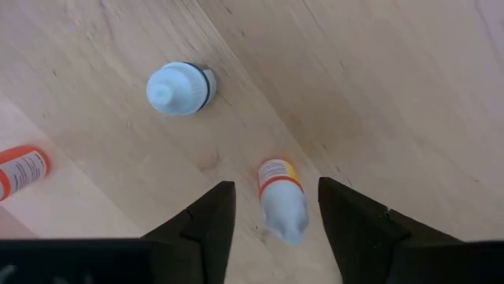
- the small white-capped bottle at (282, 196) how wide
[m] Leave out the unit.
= 0.017
